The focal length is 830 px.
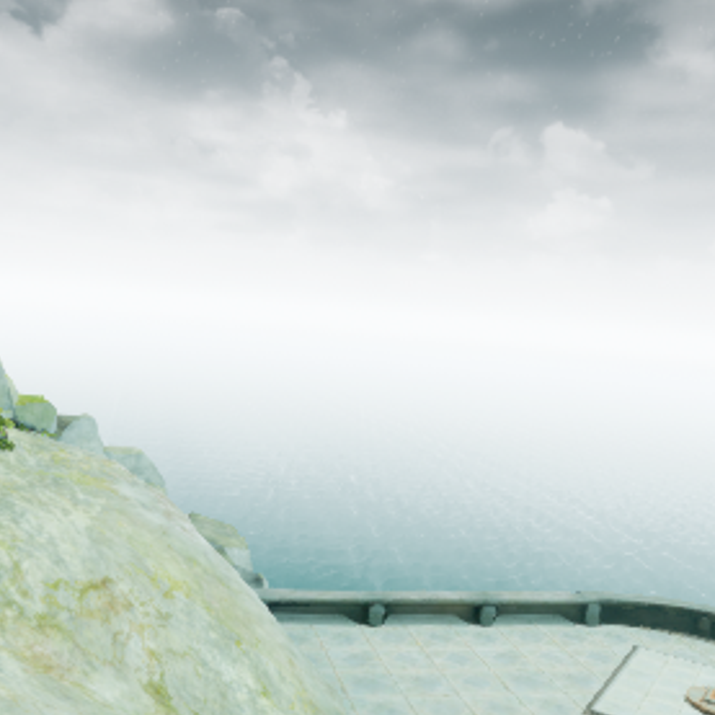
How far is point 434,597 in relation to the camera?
86.4ft

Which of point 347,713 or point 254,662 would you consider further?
point 347,713

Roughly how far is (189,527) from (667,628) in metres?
16.5

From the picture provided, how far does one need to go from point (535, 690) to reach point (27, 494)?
46.1 ft

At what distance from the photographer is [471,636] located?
1012 inches

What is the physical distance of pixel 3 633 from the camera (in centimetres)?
1357

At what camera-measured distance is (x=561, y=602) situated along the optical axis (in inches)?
1076

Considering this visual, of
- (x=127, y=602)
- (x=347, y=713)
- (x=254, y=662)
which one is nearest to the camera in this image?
(x=127, y=602)

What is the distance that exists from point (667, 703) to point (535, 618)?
18.9 ft

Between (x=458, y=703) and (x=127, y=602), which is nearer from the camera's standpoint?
(x=127, y=602)

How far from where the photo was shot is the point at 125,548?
18051mm

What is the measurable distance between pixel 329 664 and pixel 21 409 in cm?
1311

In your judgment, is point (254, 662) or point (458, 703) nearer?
point (254, 662)

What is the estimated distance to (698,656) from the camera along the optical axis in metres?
25.8

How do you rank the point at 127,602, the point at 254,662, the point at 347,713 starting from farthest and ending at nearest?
the point at 347,713
the point at 254,662
the point at 127,602

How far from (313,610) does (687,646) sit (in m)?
11.9

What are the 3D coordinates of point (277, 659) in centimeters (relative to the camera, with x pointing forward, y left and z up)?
(1904, 190, -696)

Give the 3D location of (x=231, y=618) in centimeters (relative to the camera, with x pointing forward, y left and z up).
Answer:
(1898, 297, -601)

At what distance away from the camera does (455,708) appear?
2077cm

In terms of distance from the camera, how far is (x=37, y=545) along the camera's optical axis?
1573 centimetres

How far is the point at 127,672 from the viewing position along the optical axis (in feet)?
49.8

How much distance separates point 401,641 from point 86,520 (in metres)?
11.0

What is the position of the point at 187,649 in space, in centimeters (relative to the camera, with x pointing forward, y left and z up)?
(1692, 355, -601)
